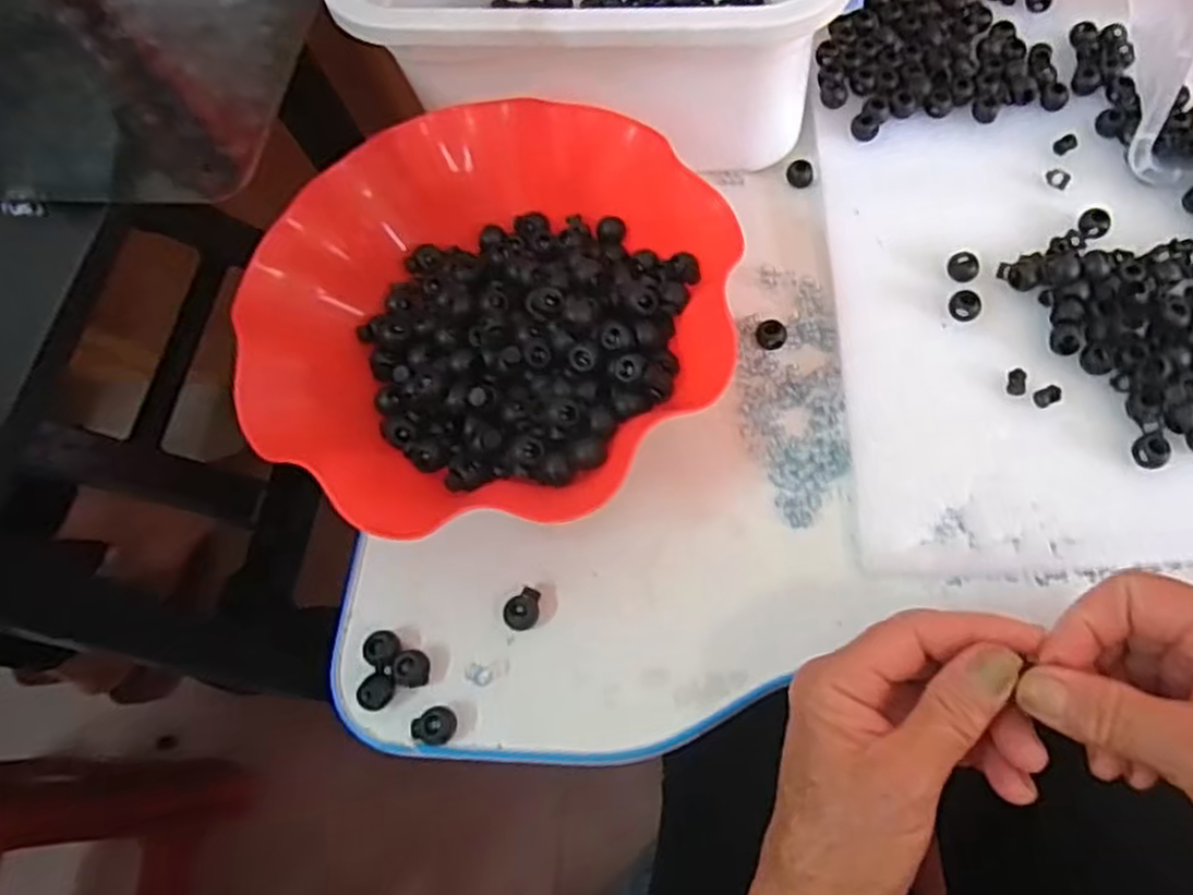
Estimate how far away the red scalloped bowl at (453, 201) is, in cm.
39.7
